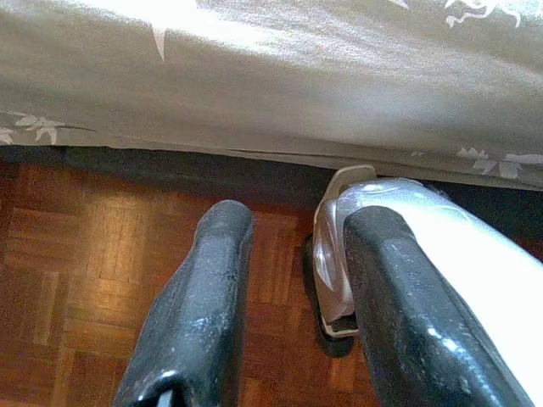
Which object, pixel x=322, y=342 or pixel x=274, y=37, has more distance to the camera?
pixel x=322, y=342

How much distance separates the camera from pixel x=297, y=64 in m?
approx. 0.189 m

Order pixel x=260, y=331 and pixel x=153, y=135 by distance to the camera: which is closest?
pixel x=153, y=135

